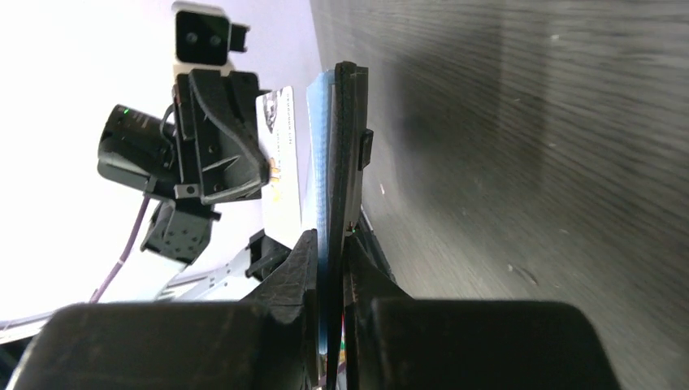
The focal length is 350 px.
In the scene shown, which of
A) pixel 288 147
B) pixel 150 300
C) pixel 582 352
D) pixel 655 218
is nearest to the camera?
pixel 582 352

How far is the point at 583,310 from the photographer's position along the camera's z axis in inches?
3.68

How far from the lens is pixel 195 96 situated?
10.22 inches

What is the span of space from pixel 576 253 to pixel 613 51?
0.05m

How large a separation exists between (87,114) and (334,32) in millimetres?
471

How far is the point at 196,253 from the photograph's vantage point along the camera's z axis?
1.247 ft

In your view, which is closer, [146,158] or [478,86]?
[478,86]

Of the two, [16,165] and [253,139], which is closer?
[253,139]

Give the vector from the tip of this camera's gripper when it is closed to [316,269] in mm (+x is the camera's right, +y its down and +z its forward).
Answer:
(-4, 2, -48)

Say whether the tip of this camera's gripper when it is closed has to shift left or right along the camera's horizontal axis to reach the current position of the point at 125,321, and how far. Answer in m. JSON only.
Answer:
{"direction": "left", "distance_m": 0.017}

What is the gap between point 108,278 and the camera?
1.333 feet

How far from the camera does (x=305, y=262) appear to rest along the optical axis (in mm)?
106

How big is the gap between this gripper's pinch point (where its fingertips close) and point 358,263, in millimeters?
45

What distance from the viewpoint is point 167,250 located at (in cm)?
37.2

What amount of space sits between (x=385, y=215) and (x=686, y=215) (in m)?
0.28

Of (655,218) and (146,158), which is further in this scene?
(146,158)

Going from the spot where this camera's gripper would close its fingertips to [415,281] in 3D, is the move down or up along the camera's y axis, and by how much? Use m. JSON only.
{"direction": "down", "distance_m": 0.048}

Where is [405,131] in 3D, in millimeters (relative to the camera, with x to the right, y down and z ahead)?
(40, -41, 213)

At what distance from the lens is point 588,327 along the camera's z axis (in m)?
0.03

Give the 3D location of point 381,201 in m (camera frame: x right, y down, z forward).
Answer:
(0.040, 0.002, 0.343)

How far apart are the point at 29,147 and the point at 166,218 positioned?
0.45m

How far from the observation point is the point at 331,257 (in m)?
0.10

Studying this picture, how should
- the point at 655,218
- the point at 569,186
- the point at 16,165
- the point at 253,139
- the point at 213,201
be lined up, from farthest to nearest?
1. the point at 16,165
2. the point at 213,201
3. the point at 253,139
4. the point at 569,186
5. the point at 655,218

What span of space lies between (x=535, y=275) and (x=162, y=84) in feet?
2.08

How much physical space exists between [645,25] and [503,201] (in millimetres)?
68

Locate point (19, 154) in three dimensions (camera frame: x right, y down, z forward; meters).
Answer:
(-0.558, -0.078, 0.604)

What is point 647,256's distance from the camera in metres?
0.07
